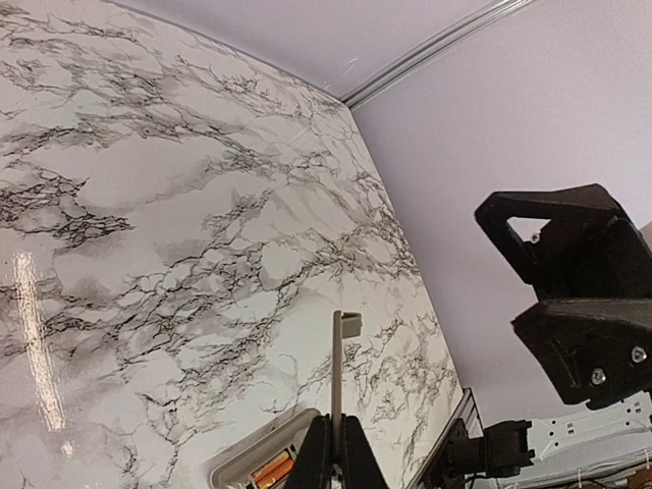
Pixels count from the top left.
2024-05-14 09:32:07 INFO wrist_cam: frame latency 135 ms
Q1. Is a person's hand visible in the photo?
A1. No

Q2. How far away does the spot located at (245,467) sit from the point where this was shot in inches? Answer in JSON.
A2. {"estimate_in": 8.7}

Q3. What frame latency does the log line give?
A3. 135 ms

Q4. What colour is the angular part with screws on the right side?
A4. Black

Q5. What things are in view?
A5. Marble-patterned surface, robot parts, a small tray with something in it, plain walls

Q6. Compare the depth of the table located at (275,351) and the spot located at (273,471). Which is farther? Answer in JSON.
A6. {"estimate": "table"}

